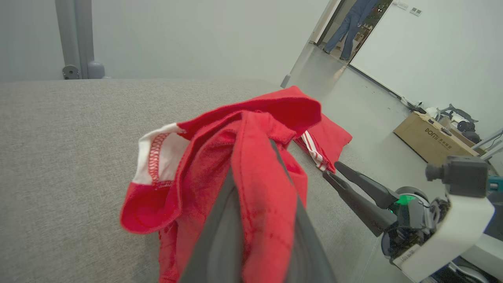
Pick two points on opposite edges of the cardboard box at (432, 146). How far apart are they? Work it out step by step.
Actual span ≈ 26.0 cm
Opposite edges: (424, 158), (444, 132)
Apparent span = √((444 - 424)² + (158 - 132)²) = 33 px
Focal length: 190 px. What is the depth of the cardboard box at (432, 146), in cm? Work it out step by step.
Depth = focal length × actual span / apparent span = 190 × 26.0 / 33 = 149.7 cm
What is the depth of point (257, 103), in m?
0.108
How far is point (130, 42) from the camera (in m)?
0.566
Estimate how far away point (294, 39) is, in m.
0.993
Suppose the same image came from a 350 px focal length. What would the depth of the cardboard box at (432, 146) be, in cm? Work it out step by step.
Depth = focal length × actual span / apparent span = 350 × 26.0 / 33 = 275.8 cm
